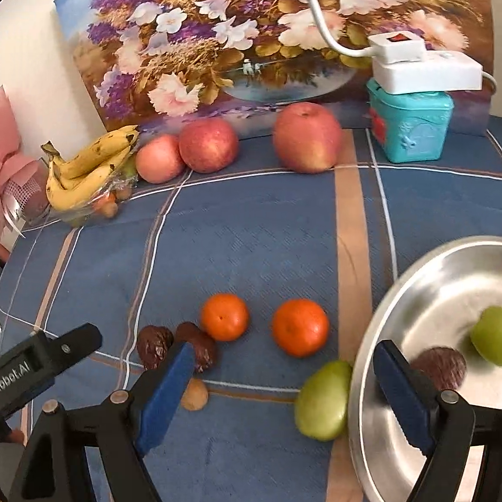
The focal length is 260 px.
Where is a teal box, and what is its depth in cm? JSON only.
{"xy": [408, 123], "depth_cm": 20.6}
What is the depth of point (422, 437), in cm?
6.1
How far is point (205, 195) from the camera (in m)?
0.29
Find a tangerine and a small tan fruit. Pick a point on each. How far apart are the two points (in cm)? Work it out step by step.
Tangerine: at (300, 321), depth ≈ 16.5 cm
Small tan fruit: at (196, 397), depth ≈ 16.8 cm
Difference across the image ≈ 9.4 cm
Depth difference = 16.8 − 16.5 = 0.3 cm
Straight-line distance = √(difference across the image² + depth difference²) = √(9.4² + 0.3²) = 9.4 cm
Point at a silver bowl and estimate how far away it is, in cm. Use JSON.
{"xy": [436, 302], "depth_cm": 17.4}
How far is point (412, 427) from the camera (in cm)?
6.8
